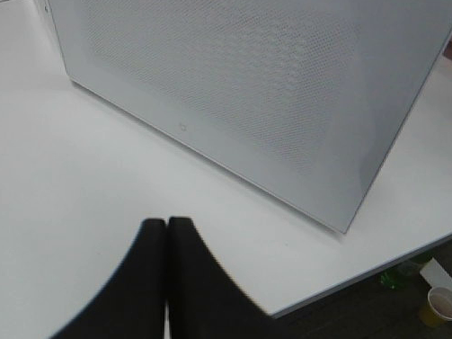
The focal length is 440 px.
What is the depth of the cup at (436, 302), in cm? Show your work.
Real size ≈ 9.7 cm
Endpoints: (436, 287), (436, 325)
Apparent size = 325 − 287 = 38 px
Depth = focal length × real size / apparent size = 440 × 9.7 / 38 = 112.3 cm
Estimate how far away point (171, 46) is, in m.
0.379
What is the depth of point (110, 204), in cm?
42.8
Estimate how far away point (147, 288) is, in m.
0.082
